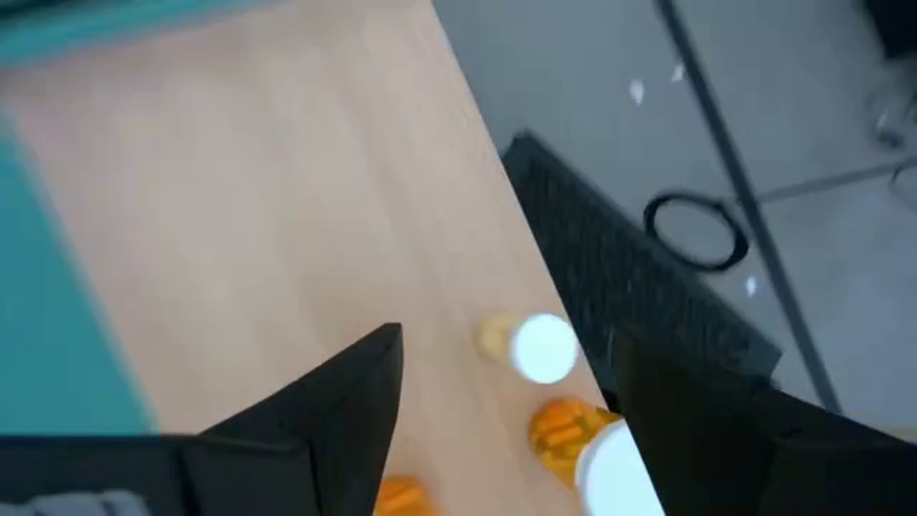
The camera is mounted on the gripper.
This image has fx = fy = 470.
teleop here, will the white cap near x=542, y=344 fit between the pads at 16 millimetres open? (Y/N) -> N
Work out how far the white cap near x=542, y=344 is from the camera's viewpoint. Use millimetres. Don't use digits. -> One hundred seventy-six millimetres
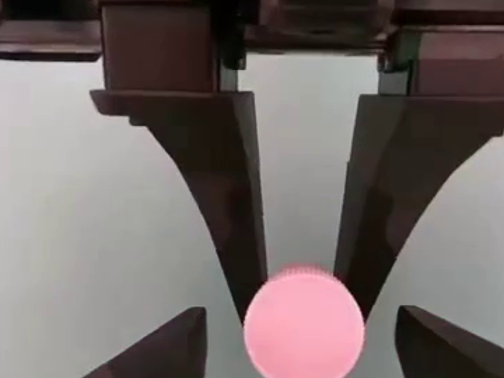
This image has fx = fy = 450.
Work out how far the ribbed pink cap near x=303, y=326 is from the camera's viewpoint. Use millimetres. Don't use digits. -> One hundred two millimetres
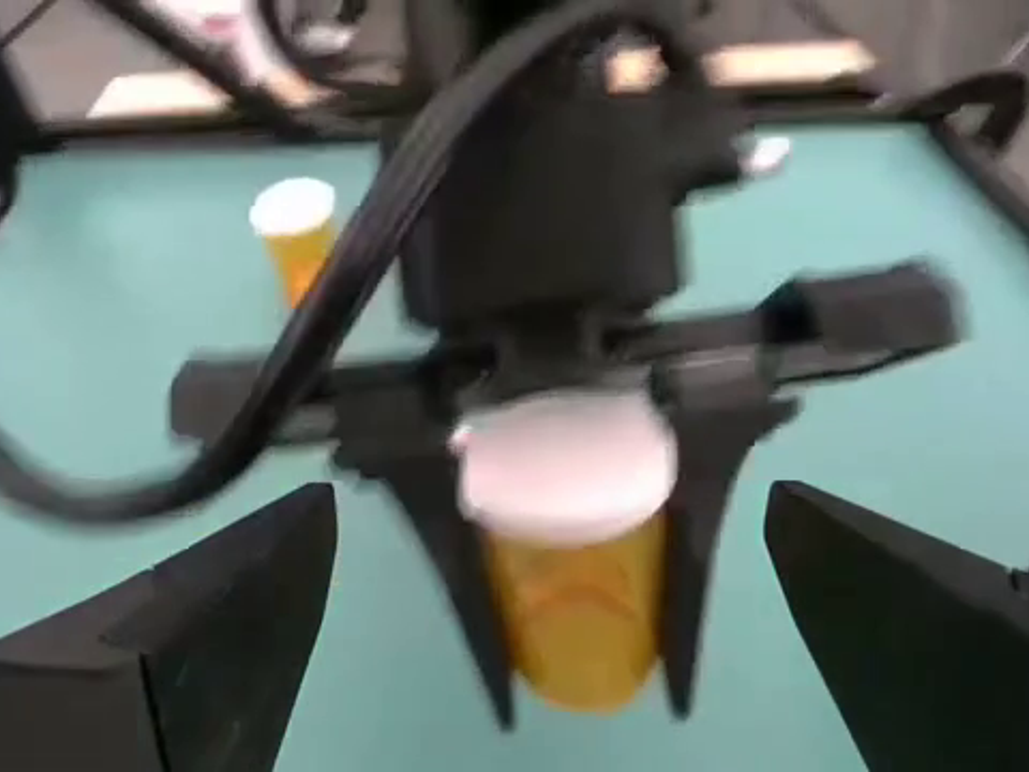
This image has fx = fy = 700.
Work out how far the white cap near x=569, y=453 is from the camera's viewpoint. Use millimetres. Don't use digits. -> One hundred thirty-four millimetres
